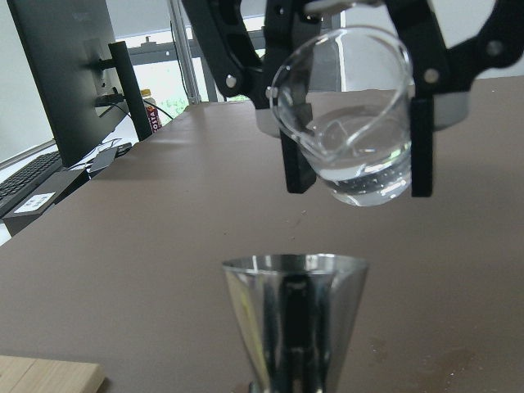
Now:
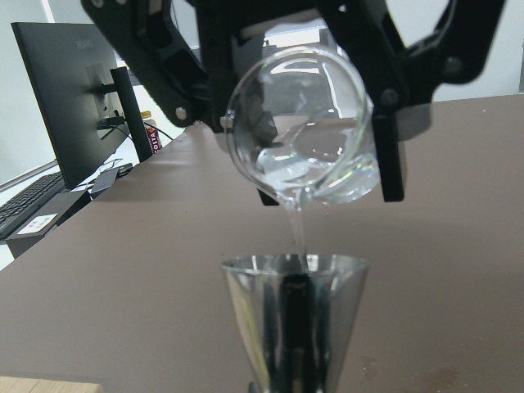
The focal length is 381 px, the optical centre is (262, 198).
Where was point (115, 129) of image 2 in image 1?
[113, 107]
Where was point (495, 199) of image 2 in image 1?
[507, 180]
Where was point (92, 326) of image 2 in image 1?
[91, 305]
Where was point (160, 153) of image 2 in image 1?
[159, 132]
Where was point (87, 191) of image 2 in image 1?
[85, 170]
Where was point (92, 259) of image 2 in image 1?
[91, 238]
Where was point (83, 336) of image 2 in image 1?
[82, 316]
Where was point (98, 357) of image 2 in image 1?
[98, 336]
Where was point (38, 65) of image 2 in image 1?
[33, 37]
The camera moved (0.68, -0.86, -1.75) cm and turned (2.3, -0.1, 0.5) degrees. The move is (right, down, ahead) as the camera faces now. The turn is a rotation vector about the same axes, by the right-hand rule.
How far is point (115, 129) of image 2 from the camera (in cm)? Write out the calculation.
Match in image 1: (113, 107)
Lens distortion: small
Corrected for the turn = (113, 107) rotated by (-2.3, 0.1, -0.5) degrees = (114, 124)
Disparity in y = 124 - 129 = -5 px, too small to triangulate
Depth by eye ≈ 103.1 cm
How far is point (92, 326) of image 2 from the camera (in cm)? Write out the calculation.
Match in image 1: (91, 305)
Lens distortion: small
Corrected for the turn = (91, 305) rotated by (-2.3, 0.1, -0.5) degrees = (91, 323)
Disparity in y = 323 - 326 = -3 px, too small to triangulate
Depth by eye ≈ 43.0 cm
